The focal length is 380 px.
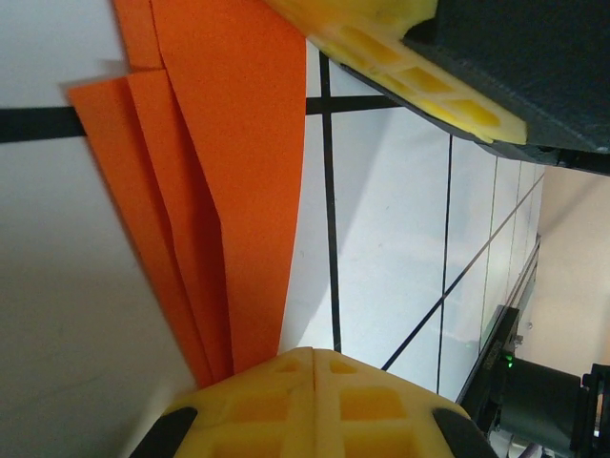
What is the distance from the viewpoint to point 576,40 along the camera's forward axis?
4.9 cm

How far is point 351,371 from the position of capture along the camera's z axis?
7.8 cm

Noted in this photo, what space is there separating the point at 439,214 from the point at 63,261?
0.157m

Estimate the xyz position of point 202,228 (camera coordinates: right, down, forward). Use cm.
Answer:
(-1.8, 0.0, 6.9)

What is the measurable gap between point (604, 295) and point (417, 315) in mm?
526

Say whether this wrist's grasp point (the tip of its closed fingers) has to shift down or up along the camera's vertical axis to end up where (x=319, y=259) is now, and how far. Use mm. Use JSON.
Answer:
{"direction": "up", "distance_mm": 27}

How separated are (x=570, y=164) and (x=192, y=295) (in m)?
0.085

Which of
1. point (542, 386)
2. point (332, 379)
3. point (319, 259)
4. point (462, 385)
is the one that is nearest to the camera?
point (332, 379)

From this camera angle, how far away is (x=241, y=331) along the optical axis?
0.079 m

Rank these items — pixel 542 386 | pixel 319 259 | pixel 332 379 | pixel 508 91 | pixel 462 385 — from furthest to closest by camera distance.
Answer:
pixel 542 386 > pixel 462 385 > pixel 319 259 > pixel 332 379 > pixel 508 91

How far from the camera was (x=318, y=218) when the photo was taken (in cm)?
9.9

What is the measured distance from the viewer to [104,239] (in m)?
0.056

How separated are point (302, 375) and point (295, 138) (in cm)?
4.9

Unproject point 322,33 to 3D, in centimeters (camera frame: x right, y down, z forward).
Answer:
(0.4, -3.6, 6.9)

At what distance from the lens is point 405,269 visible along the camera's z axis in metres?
0.152

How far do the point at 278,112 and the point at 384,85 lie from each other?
0.087 feet

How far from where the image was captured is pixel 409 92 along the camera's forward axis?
0.078 metres

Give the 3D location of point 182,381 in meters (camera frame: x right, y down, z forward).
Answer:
(-0.023, 0.029, 0.072)

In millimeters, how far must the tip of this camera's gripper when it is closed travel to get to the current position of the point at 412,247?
79

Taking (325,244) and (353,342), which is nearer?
(325,244)

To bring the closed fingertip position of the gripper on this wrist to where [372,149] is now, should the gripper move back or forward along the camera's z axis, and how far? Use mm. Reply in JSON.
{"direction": "forward", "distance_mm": 23}

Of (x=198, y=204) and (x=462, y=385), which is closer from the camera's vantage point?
(x=198, y=204)

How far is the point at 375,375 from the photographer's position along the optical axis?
0.076 meters

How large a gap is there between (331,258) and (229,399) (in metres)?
0.050

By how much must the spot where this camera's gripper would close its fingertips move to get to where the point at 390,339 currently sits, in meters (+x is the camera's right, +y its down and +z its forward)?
(0.033, 0.009, 0.056)

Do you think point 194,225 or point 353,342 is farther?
point 353,342

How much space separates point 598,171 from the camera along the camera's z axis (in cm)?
7.7
